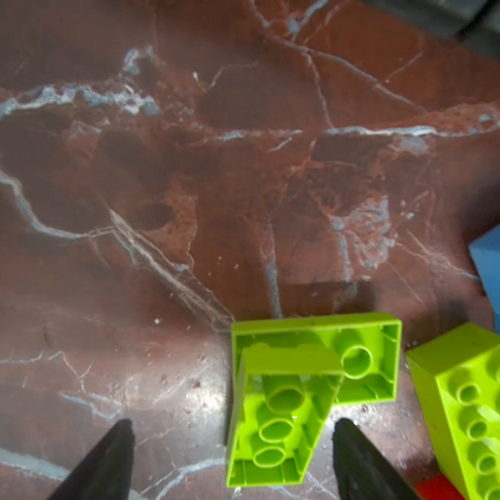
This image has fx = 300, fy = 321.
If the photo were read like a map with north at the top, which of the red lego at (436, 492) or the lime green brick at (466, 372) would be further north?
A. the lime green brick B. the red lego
A. the lime green brick
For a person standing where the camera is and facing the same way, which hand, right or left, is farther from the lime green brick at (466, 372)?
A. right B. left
B. left
